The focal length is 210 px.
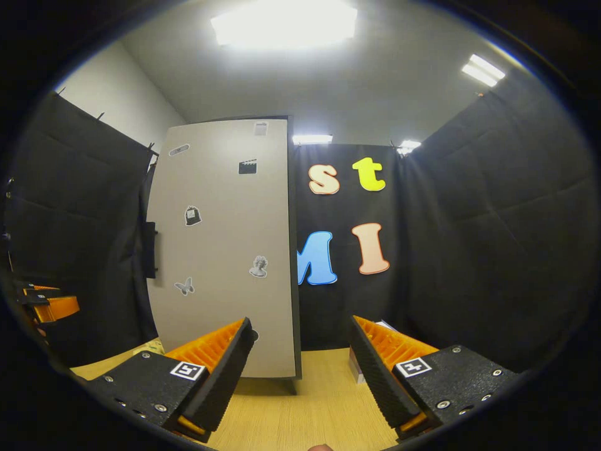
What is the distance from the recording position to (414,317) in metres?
0.758

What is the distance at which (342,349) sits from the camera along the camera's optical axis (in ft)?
2.141

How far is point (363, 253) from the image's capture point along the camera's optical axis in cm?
91.5

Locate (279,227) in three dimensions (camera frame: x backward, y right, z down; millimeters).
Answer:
(-389, -41, 5)

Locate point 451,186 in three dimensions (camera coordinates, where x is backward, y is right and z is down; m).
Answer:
(-0.678, 0.660, -0.199)

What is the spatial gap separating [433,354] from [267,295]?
1.105ft

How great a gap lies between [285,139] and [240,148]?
0.350 ft

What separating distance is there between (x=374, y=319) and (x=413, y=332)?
0.742ft

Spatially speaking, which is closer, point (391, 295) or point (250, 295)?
point (250, 295)

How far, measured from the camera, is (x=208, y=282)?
348mm

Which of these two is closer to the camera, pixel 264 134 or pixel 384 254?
pixel 264 134

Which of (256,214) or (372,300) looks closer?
(256,214)

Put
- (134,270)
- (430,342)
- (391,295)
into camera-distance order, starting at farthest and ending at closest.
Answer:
(391,295) > (430,342) > (134,270)

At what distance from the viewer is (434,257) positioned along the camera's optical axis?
2.447 ft

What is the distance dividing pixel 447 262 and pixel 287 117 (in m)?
0.839

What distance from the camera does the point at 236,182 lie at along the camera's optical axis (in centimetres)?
39.2

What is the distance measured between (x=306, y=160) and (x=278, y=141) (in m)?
0.685

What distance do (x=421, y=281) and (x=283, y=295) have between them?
753mm

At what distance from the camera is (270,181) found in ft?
1.322

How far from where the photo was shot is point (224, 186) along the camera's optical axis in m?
0.387

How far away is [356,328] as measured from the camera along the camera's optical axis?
0.125 metres

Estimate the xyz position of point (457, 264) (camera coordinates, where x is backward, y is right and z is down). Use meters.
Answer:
(-0.602, 0.627, 0.168)

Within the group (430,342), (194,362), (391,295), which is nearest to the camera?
(194,362)
